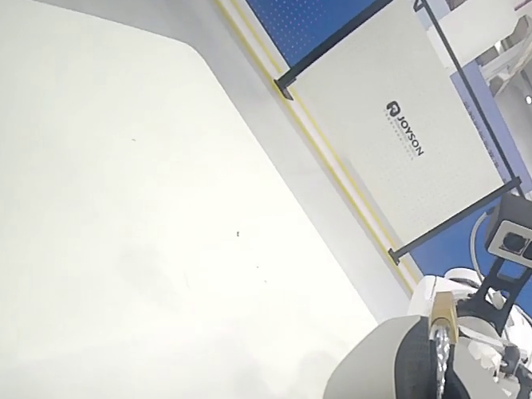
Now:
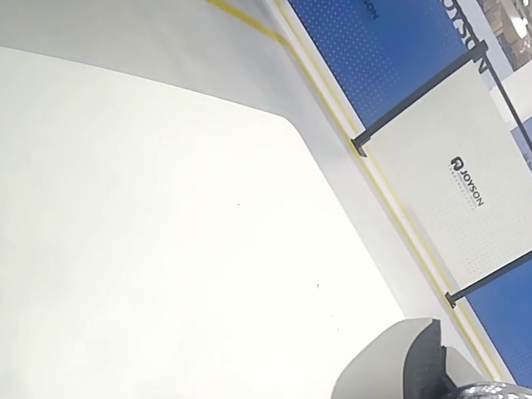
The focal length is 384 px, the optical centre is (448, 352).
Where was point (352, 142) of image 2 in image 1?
[275, 83]
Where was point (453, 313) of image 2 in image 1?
[397, 270]
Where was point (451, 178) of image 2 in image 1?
[388, 125]
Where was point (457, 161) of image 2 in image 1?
[393, 106]
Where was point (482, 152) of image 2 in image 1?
[419, 97]
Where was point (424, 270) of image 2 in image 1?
[364, 224]
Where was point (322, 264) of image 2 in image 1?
[241, 210]
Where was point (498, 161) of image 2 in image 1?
[437, 107]
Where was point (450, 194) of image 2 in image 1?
[387, 142]
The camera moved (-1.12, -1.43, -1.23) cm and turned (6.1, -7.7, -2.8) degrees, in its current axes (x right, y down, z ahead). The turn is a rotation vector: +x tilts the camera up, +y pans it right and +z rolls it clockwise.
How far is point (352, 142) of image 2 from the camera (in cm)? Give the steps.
In image 1: (275, 83)
Lens distortion: too large to triangulate
Estimated depth: about 296.7 cm
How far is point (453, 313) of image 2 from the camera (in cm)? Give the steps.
In image 1: (397, 270)
Lens distortion: small
Without the rotation = (397, 270) rotated by (-6.1, 7.7, 2.8) degrees = (452, 311)
Disparity in y = 311 - 313 = -2 px, too small to triangulate
Estimated depth: about 339.8 cm
